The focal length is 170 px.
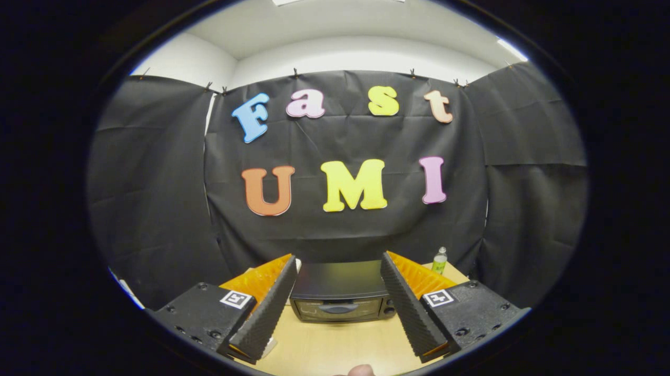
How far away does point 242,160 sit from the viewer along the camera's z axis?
2.887 feet

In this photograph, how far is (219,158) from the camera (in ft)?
2.81

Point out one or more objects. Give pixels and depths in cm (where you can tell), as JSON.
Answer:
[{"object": "light wooden table", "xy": [334, 346]}, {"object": "toaster oven", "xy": [340, 296], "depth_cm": 38.0}, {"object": "small bottle", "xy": [440, 260], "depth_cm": 54.2}]

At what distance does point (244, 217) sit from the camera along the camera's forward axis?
85.3 centimetres

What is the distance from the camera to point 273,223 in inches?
34.07

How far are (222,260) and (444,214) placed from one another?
4.675ft

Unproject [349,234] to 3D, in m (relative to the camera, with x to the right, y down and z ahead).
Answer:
(0.076, 0.282, 0.869)

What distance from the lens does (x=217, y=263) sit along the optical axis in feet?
2.51

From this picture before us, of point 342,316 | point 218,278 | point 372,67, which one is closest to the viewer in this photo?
point 342,316

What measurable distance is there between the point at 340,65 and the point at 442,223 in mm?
1375

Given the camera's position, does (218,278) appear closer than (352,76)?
Yes

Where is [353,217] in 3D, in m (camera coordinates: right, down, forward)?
(0.098, 0.178, 0.880)

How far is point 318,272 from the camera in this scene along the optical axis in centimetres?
52.2

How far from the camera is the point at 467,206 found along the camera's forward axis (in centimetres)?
82.2

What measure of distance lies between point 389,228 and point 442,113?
928 mm

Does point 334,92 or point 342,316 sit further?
point 334,92

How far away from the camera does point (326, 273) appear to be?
1.697ft

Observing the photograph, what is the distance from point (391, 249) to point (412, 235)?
0.15 meters
